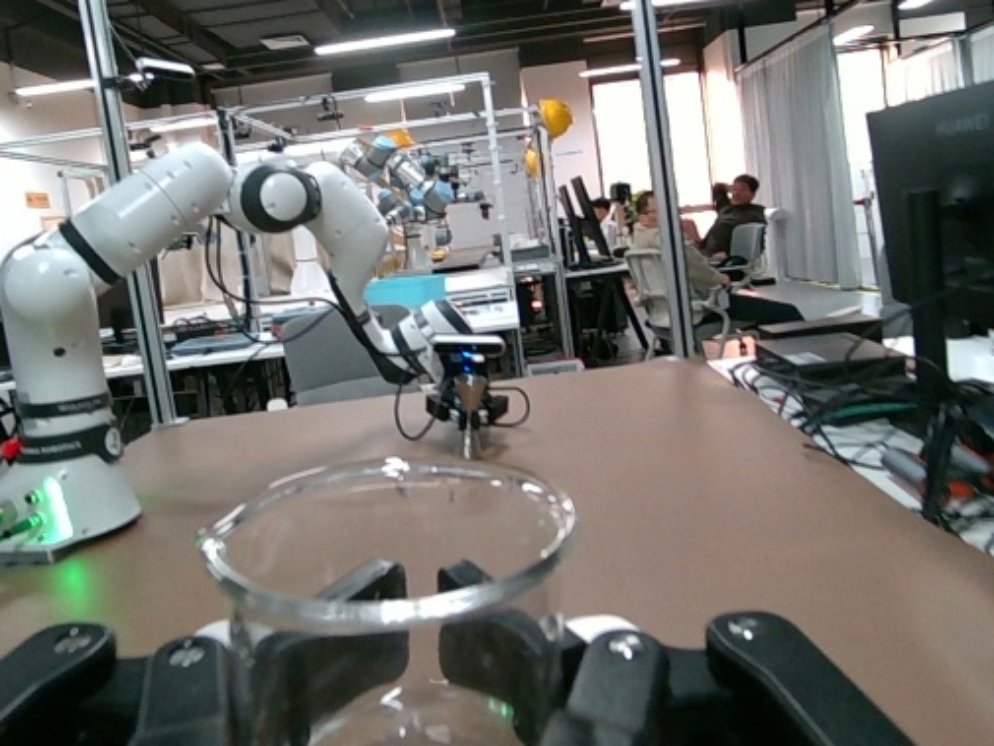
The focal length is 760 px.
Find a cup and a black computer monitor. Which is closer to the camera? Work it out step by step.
Cup: at (396, 626), depth ≈ 9.8 cm
Black computer monitor: at (951, 144), depth ≈ 100.2 cm
Comparison: 9.8 < 100.2
Closer to the camera: cup
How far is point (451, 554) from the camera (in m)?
0.145
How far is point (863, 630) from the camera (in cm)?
59.0
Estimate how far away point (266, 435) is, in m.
1.469
